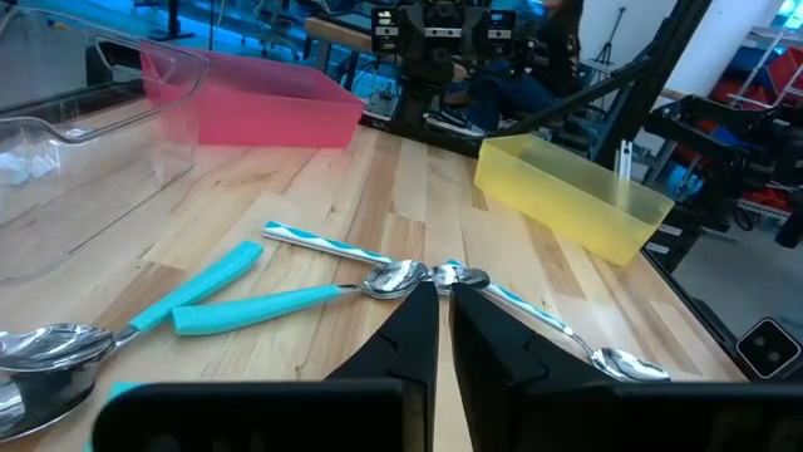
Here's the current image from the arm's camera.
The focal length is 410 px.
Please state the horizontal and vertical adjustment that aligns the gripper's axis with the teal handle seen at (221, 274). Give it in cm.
13.8 cm to the left, then 6.9 cm down.

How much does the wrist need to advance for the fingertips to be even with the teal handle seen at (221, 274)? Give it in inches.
6.1 in.

